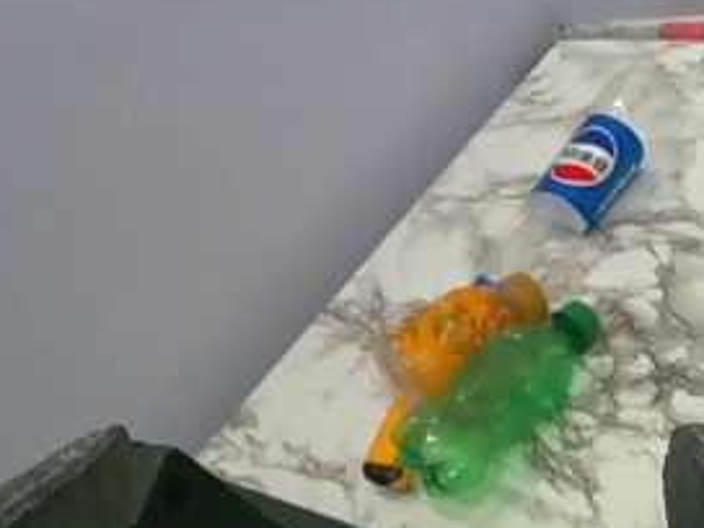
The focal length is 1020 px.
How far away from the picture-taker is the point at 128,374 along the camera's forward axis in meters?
0.845

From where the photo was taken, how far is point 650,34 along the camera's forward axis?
2.988 ft

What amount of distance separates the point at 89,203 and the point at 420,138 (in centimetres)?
32.5

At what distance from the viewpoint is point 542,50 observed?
3.428 feet

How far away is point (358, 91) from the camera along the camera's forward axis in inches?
36.57

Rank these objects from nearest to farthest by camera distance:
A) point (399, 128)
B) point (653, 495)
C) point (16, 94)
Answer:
point (653, 495)
point (16, 94)
point (399, 128)

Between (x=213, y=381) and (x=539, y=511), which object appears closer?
(x=539, y=511)

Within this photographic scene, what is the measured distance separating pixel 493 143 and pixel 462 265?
0.512ft

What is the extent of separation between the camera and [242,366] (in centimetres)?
90.3

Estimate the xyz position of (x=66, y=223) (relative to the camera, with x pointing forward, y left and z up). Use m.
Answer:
(0.800, 0.218, 0.030)

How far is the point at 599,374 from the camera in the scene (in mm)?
644

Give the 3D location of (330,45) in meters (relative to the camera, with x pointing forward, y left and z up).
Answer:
(0.906, 0.018, 0.191)

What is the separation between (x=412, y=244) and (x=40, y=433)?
1.116 feet

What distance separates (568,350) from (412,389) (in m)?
0.104

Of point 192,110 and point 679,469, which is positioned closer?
point 679,469

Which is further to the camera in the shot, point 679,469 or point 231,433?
point 231,433

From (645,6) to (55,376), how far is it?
24.19 inches

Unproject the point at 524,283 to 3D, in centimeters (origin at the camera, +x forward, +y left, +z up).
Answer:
(69.4, -11.9, -1.4)

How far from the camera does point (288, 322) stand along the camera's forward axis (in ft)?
3.025

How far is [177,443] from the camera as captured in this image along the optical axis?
87.8 centimetres

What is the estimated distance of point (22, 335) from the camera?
79.3cm

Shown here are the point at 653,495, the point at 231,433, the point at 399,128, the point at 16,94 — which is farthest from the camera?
the point at 399,128

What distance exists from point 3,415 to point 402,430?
0.348 metres
